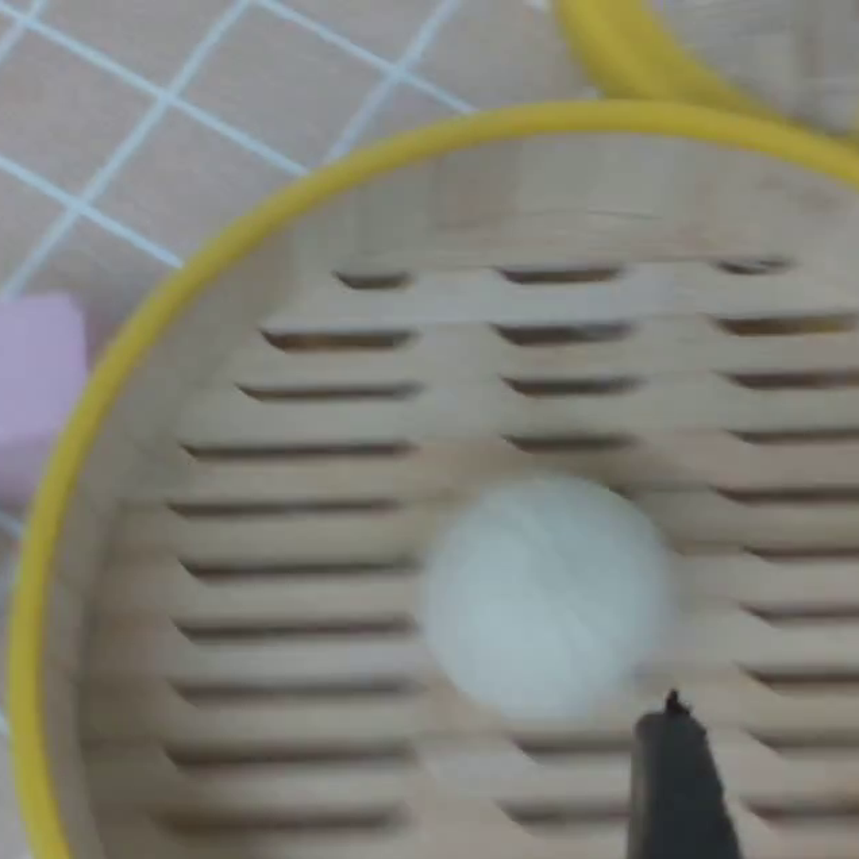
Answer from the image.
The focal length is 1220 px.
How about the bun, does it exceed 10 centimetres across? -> No.
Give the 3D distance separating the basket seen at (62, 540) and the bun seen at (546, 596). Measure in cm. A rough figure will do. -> About 9 centimetres.
